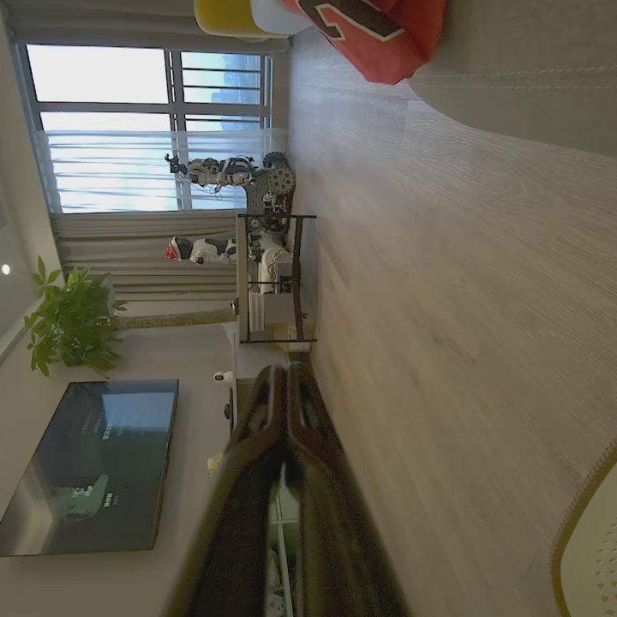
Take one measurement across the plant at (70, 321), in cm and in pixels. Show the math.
Physical size ≈ 66.7 cm
Edge pixels: (32, 313), (116, 332)
Apparent size = √((116 − 32)² + (332 − 313)²) = 86 px
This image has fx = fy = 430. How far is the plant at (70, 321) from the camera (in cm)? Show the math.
Distance from the camera = focal length × physical size / apparent size = 430 × 66.7 / 86 = 333.5 cm
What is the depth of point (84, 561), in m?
2.046
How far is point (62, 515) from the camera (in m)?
2.233
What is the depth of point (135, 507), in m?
2.207
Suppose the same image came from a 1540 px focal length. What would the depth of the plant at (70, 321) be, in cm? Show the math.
Distance from the camera = focal length × physical size / apparent size = 1540 × 66.7 / 86 = 1194.4 cm
